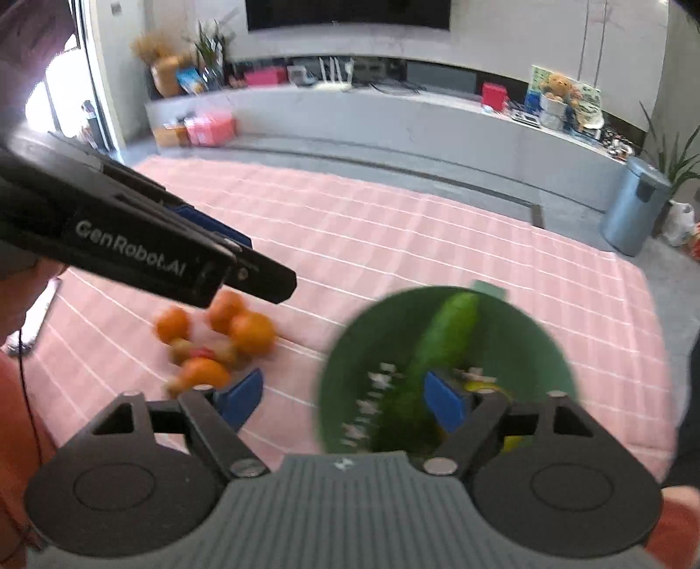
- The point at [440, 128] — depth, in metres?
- 1.417 metres
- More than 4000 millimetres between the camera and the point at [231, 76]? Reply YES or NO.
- NO
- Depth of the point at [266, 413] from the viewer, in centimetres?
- 27.5 centimetres
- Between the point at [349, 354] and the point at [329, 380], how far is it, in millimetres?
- 33 millimetres
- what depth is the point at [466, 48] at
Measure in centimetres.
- 124.9 centimetres
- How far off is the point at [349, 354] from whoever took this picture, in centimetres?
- 24.7 centimetres
